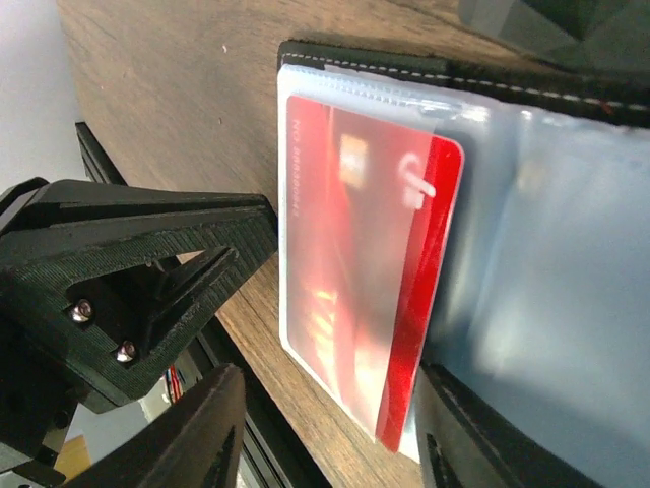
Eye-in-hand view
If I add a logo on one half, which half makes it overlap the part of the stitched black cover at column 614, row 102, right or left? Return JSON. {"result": "right"}
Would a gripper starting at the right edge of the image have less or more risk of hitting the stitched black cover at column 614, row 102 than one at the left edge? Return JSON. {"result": "more"}
